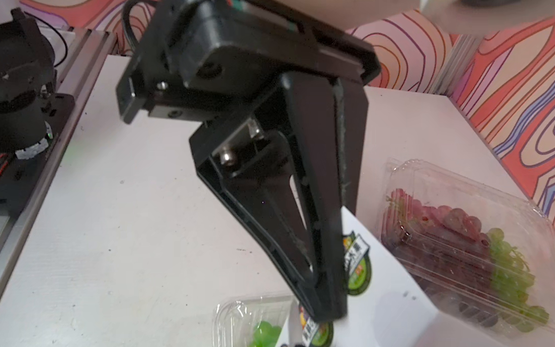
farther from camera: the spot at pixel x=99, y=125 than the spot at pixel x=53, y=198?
yep
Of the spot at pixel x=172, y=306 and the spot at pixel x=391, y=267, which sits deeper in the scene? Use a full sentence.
Seen from the camera, of the spot at pixel x=172, y=306 and the spot at pixel x=391, y=267 the further one is the spot at pixel x=172, y=306.
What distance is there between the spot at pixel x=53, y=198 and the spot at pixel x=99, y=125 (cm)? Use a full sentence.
A string stretched from the spot at pixel x=53, y=198 to the spot at pixel x=99, y=125 would measure 12.6 cm.
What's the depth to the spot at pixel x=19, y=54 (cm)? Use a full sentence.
The spot at pixel x=19, y=54 appears at a camera distance of 34.4 cm.
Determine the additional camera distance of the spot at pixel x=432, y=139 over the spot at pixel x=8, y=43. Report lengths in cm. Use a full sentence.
The extra depth of the spot at pixel x=432, y=139 over the spot at pixel x=8, y=43 is 28.9 cm.
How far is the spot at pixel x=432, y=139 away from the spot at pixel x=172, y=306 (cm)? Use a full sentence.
The straight-line distance between the spot at pixel x=432, y=139 and the spot at pixel x=172, y=306 is 52.0 cm.
